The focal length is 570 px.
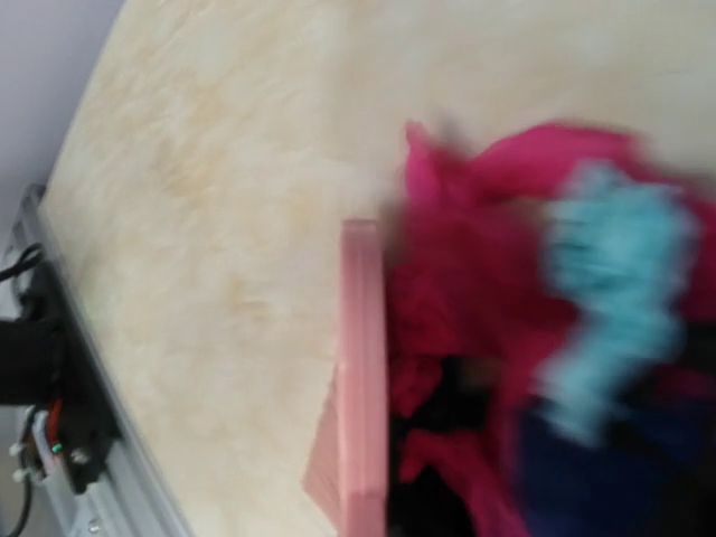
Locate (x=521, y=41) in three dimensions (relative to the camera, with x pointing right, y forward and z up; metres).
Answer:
(0.059, 0.188, 0.080)

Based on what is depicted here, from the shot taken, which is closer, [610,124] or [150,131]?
[610,124]

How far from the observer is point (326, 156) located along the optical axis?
0.244m

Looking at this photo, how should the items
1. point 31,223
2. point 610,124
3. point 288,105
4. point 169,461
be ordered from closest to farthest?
point 610,124 < point 288,105 < point 169,461 < point 31,223

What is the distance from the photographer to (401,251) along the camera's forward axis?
21.0 cm

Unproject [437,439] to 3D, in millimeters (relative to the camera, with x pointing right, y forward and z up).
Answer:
(27, 172, -53)

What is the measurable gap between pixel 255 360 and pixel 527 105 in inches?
6.24

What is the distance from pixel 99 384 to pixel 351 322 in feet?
0.947

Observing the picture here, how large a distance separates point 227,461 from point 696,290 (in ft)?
0.698

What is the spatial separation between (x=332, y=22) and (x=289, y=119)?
0.163ft

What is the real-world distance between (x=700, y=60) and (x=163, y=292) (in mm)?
279

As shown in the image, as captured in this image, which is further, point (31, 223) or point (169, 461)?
point (31, 223)

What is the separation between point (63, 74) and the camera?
47.4cm

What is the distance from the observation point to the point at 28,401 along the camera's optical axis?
1.189 feet

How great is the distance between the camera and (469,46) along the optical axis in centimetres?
20.2

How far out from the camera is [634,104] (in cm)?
15.9

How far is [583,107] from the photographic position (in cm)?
17.0

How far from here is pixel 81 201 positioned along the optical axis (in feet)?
1.378

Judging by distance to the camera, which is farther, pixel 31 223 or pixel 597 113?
pixel 31 223

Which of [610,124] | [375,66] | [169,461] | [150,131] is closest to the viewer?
[610,124]

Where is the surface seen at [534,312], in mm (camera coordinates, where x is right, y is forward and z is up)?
(55, 168, -13)

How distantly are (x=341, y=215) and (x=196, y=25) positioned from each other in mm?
195

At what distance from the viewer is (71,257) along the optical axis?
41.7 cm
